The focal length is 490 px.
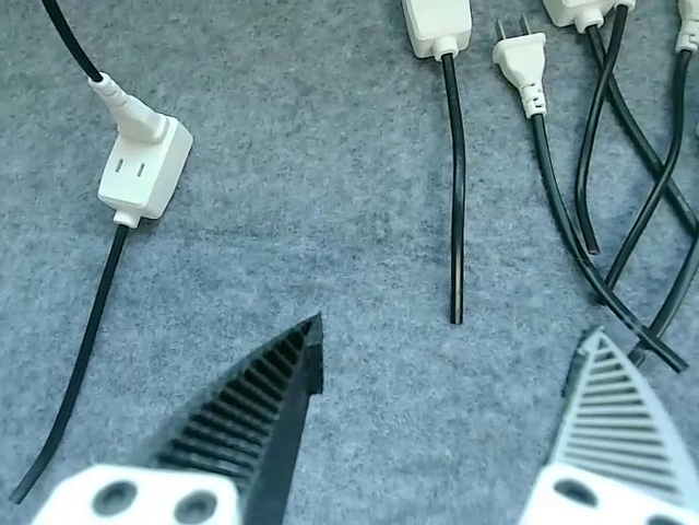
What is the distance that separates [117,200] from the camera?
23.2 cm

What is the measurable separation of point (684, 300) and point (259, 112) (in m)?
0.21

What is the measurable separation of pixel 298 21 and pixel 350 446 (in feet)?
0.72

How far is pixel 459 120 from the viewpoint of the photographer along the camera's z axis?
22.7cm

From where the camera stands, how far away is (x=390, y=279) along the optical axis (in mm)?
222

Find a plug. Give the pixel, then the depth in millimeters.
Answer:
(518,55), 234 millimeters

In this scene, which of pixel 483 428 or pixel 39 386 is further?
pixel 39 386

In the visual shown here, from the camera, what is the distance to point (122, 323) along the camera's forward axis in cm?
23.3

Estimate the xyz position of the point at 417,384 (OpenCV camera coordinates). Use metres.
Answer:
(0.029, 0.051, 0.208)

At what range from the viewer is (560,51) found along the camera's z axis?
0.24 metres

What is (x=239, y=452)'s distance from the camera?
8.8 cm

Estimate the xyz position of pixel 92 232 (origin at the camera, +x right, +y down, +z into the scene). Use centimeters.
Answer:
(-12.9, -1.6, 24.9)

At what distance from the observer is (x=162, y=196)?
23.9 cm

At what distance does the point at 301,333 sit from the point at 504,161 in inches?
5.98

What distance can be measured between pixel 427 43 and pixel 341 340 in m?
0.15

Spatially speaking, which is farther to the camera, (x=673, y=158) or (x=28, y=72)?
(x=28, y=72)

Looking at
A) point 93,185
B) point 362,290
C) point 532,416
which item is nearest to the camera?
point 532,416

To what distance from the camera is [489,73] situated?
0.805 ft
